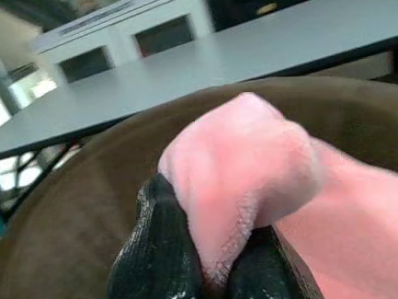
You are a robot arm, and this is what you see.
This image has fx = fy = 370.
Q: how far away is point x=3, y=269 from the camera in this shot
A: 0.605 m.
Q: How much is the distance from point x=84, y=206 to point x=58, y=248?
A: 0.090 m.
Q: Which has the larger distance to the camera, point x=84, y=206 or point x=191, y=231?
A: Point x=84, y=206.
Q: How far does the camera sit from point x=29, y=237?
A: 0.634 m.
Q: Does point x=250, y=236 lie farther from the camera than point x=168, y=101? Reply YES or NO.
A: NO.
Q: depth from camera for point x=58, y=248
A: 0.644 m.
